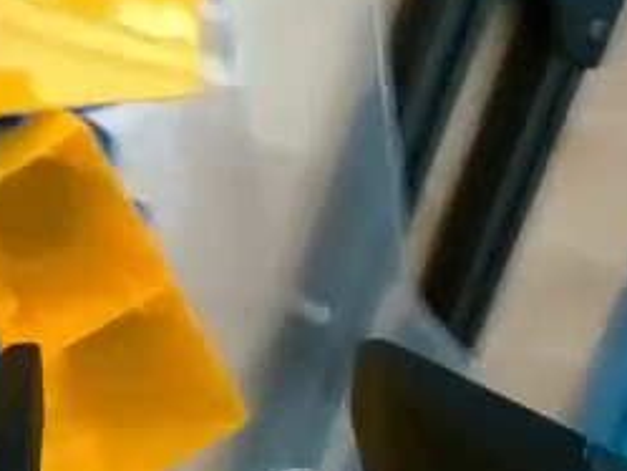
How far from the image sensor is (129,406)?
0.153 metres

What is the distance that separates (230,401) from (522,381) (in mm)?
246

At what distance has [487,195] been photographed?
0.305 metres

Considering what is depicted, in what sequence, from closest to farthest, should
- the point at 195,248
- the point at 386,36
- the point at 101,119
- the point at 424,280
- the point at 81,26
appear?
the point at 81,26, the point at 101,119, the point at 195,248, the point at 386,36, the point at 424,280

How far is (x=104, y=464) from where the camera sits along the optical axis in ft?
0.528

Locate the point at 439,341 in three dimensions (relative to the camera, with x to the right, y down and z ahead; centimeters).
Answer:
(4.3, 3.8, 31.0)

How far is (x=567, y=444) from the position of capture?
0.081 meters

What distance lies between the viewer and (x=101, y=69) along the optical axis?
0.476ft

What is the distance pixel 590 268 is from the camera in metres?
0.382

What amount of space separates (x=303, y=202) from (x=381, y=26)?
0.061 metres

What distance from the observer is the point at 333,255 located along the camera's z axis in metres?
0.290

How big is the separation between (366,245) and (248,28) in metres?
0.089

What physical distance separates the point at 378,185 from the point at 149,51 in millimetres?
151

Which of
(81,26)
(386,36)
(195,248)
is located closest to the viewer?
(81,26)

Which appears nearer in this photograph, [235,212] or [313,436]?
[235,212]

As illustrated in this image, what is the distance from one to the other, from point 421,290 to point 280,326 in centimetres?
5.6

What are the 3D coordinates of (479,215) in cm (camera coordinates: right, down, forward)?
(5.5, -0.7, 30.6)

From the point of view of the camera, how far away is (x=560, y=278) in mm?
370

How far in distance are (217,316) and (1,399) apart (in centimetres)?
18.5

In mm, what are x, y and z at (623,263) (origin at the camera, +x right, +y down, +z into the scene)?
(130, 13, 396)

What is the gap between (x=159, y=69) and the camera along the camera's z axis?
0.152 metres

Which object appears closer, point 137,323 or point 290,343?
point 137,323

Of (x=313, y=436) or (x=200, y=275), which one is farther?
(x=313, y=436)
